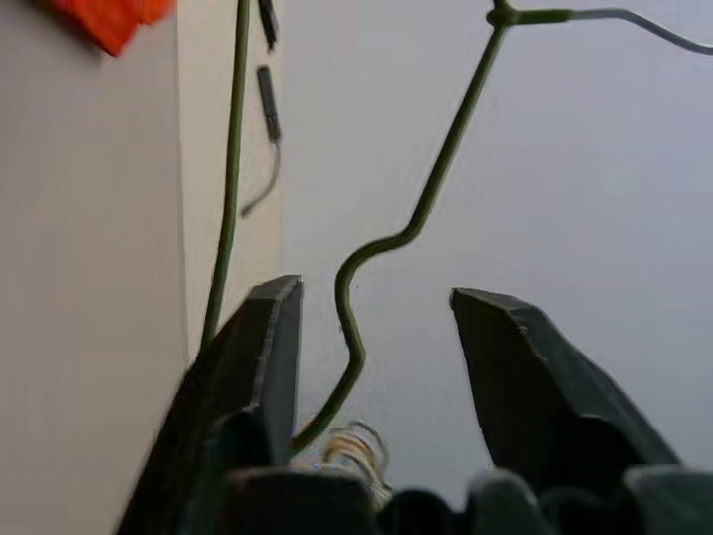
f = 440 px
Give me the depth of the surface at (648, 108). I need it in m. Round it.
0.60 m
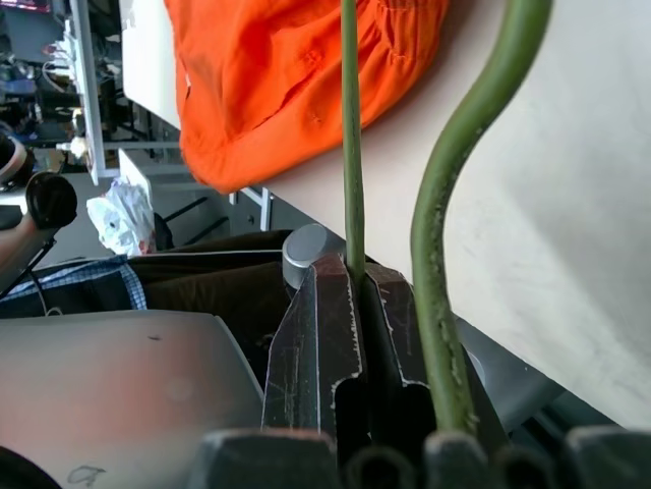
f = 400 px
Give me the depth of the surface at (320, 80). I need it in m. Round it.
0.20 m
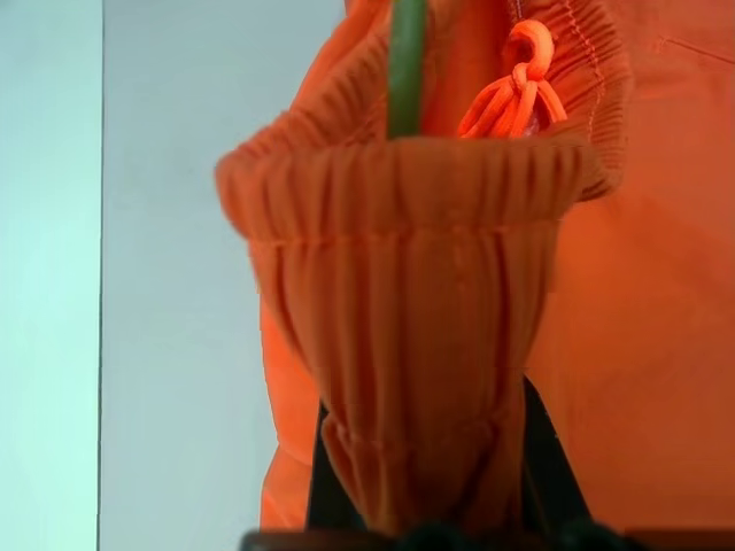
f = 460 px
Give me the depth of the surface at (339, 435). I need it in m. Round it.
0.07 m
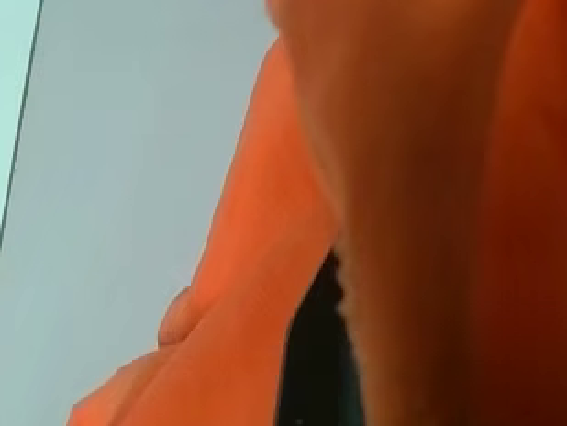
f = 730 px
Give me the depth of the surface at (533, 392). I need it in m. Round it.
0.08 m
